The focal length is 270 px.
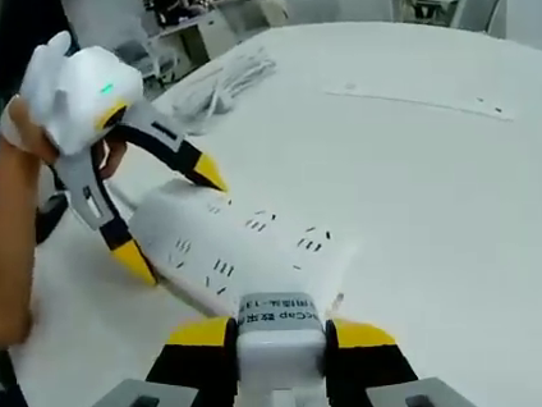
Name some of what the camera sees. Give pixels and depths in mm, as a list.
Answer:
- white charger (280, 335): 89 mm

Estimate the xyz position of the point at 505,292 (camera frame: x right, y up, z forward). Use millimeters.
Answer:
(168, -64, 131)

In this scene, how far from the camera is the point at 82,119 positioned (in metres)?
0.130

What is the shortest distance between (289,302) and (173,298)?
13.6 cm

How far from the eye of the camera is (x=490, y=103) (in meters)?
0.276

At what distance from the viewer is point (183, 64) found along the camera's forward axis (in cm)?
281.1

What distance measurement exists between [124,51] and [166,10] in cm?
185.2

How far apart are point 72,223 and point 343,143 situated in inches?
15.92

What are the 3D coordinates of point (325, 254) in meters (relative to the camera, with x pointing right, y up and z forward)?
(0.035, -0.033, 0.169)

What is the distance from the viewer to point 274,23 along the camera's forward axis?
4.869 feet

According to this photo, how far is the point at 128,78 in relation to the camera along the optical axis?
0.477 ft

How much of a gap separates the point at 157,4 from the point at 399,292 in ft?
17.621

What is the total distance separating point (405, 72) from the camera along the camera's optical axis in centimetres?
38.2

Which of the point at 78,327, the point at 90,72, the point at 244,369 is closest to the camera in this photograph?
the point at 244,369

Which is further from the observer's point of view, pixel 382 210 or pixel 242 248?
pixel 382 210

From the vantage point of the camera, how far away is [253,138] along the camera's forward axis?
339mm

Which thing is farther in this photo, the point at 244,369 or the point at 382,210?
the point at 382,210

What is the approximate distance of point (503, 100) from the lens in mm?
274
